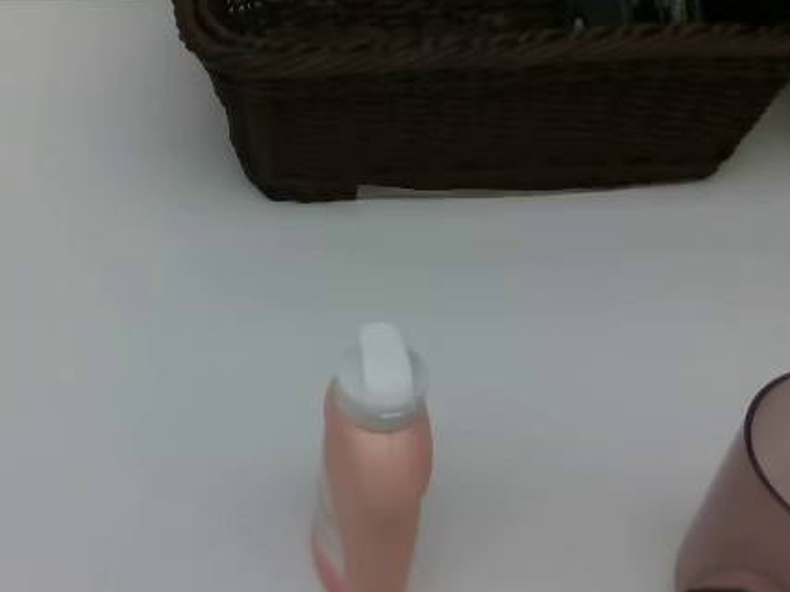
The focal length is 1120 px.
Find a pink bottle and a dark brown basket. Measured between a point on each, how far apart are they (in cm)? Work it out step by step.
Pink bottle: pixel (374, 480), depth: about 34.1 cm
Dark brown basket: pixel (387, 47), depth: about 45.0 cm
Difference across the image: about 16.2 cm
Depth difference = 45.0 - 34.1 = 10.9 cm
Straight-line distance = sqrt(difference across the image^2 + depth difference^2) = sqrt(16.2^2 + 10.9^2) = 19.5 cm
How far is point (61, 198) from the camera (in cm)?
53.6
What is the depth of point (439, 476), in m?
0.442
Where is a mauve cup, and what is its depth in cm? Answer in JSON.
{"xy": [774, 531], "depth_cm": 33.4}
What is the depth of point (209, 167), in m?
0.553
